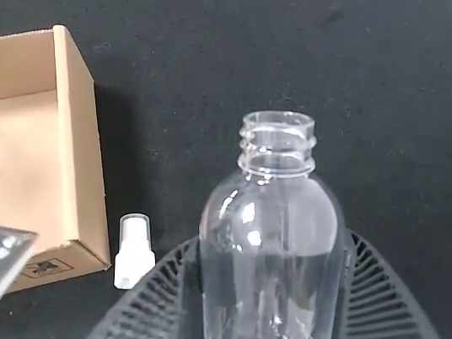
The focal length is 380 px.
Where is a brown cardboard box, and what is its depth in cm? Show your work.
Position in the image: (51, 173)
Opposite edges: (36, 31), (58, 280)
Size in the image = sqrt((58 - 36)^2 + (280 - 31)^2) = 250 px
True size: about 15.8 cm
Distance = focal length * true size / size in the image = 380 * 15.8 / 250 = 24.0 cm
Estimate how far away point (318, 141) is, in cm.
27.4
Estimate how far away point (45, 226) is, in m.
0.248
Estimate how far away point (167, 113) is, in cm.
28.5
